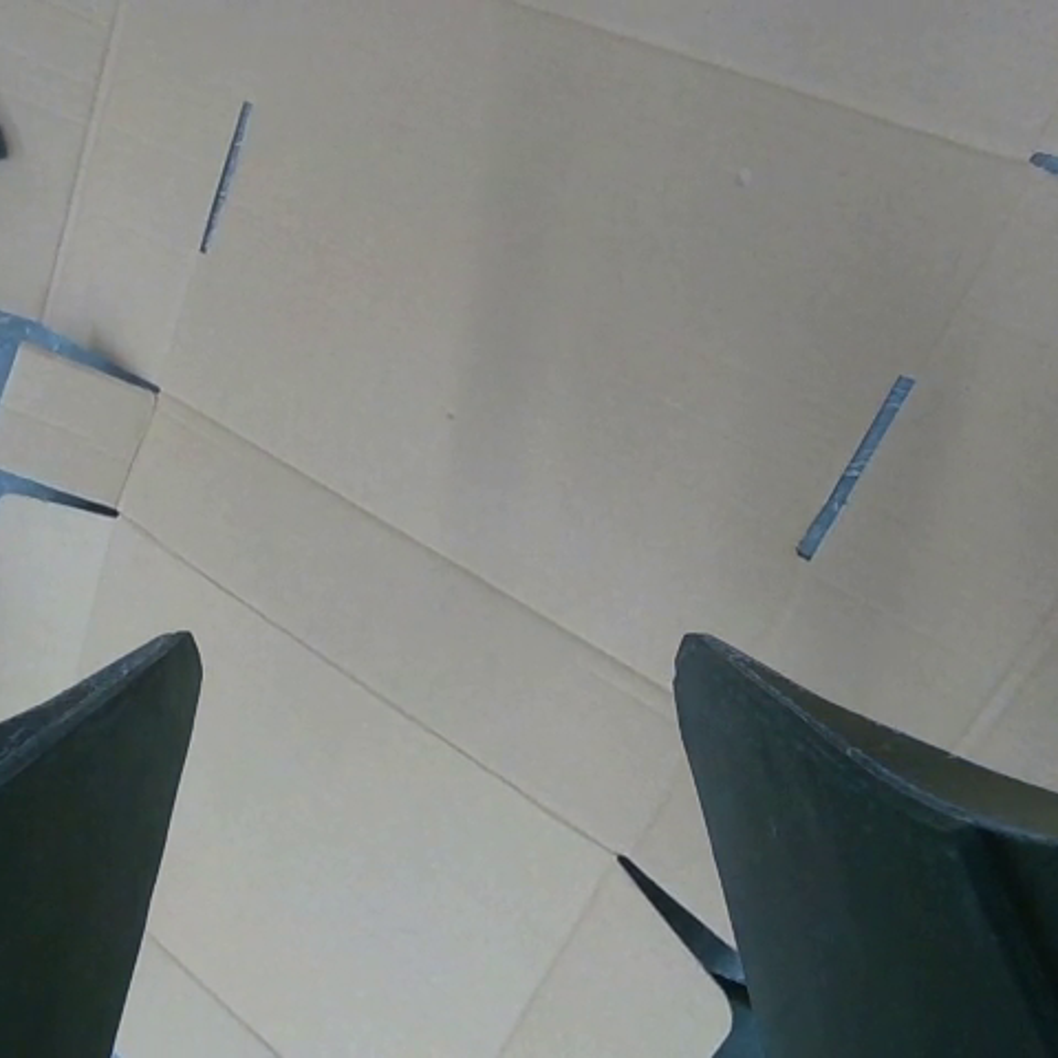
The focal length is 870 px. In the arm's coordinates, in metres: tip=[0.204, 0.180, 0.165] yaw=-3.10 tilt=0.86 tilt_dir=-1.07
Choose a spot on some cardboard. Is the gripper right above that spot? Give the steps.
Cardboard: at (549, 309)
Spot straight below the gripper: (652, 544)
Gap right in the picture ≈ -0.035 m
Gap up in the picture ≈ 0.078 m
Picture right, in the arm's axes = (cos(yaw), sin(yaw)) = (cos(-3.10), sin(-3.10)) = (-0.999, -0.042)
Picture up, in the arm's axes = (-sin(yaw), cos(yaw)) = (0.042, -0.999)
Move = gap right × picture right + gap up × picture up = -0.035 × (-0.999, -0.042) + 0.078 × (0.042, -0.999) = (0.038, -0.076) m
Goal = tip + move = (0.204, 0.180) + (0.038, -0.076) = (0.242, 0.104) m
Distance to move = √(0.038² + (-0.076)²) = 0.085 m
Lined up (within 0.02 m)? 0.085 ≥ 0.02, so no
